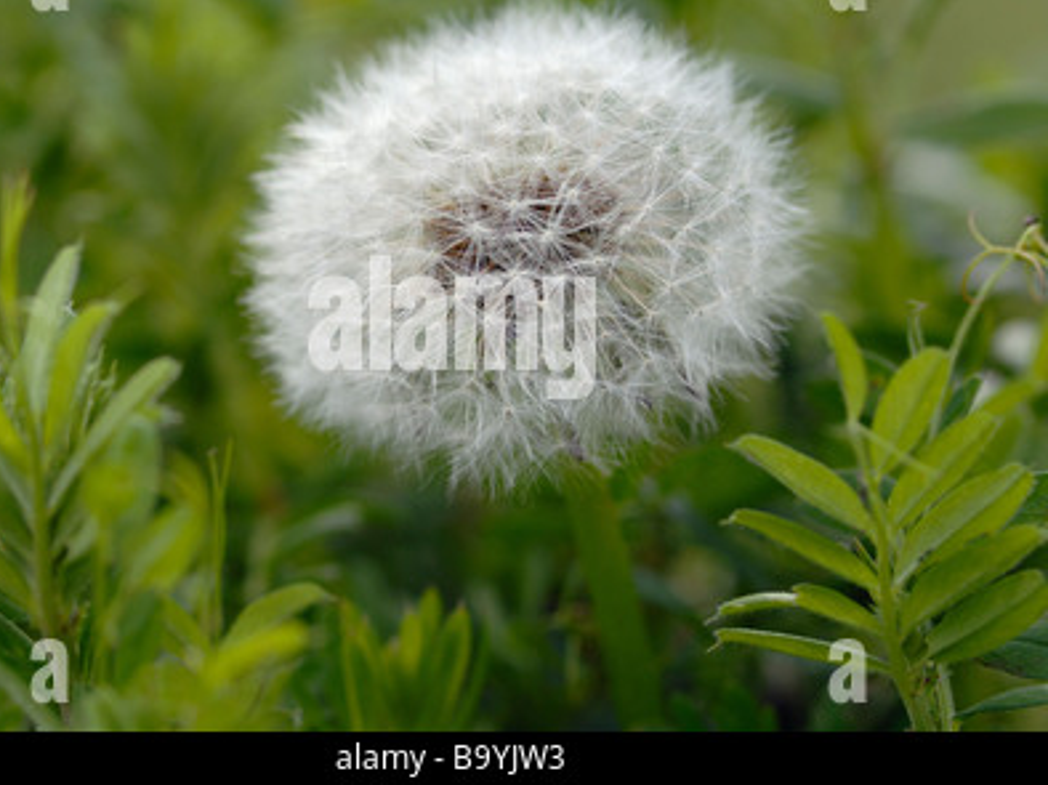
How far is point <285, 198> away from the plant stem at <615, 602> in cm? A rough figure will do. 5 centimetres.
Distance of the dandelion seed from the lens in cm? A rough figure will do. 17 centimetres.
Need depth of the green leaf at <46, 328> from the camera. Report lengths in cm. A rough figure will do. 14 centimetres.
